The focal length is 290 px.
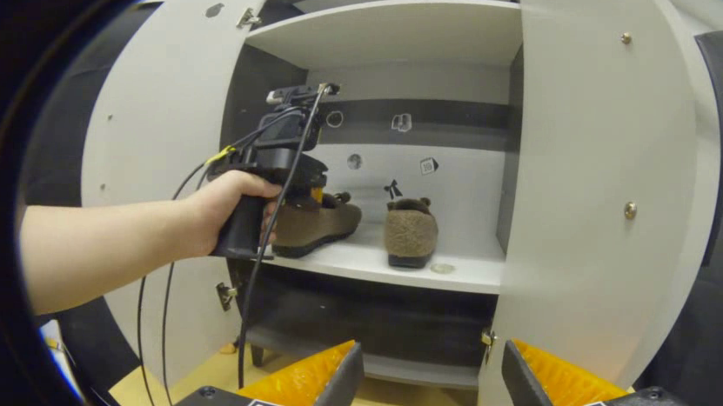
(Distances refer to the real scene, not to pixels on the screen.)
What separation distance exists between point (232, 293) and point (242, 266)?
0.220 ft

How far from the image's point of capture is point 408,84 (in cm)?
61.0

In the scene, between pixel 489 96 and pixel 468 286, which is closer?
pixel 468 286

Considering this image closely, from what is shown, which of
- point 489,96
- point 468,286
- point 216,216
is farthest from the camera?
point 489,96

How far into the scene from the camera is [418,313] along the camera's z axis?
566 millimetres

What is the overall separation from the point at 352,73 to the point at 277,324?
68.5 cm

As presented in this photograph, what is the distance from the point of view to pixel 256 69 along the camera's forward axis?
0.51m

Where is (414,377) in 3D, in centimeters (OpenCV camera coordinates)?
(6.9, 31.9, 36.5)

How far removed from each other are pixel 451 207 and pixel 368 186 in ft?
0.67

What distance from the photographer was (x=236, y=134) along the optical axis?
503 mm

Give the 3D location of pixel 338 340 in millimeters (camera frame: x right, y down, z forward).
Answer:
(-59, 293, 479)

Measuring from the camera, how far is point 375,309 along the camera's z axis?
0.59 m

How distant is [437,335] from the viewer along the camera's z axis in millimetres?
482

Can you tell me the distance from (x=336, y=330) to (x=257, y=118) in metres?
0.53

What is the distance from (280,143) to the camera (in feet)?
0.95

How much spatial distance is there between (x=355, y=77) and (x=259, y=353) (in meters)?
0.76

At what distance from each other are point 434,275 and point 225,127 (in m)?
0.47

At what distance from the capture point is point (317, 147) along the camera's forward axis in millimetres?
702

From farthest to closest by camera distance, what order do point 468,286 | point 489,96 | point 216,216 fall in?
point 489,96
point 468,286
point 216,216

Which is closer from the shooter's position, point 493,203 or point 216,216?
point 216,216

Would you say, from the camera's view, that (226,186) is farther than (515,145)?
No

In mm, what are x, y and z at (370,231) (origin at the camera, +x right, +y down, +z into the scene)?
(18, 69, 599)

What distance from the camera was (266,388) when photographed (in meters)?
0.09
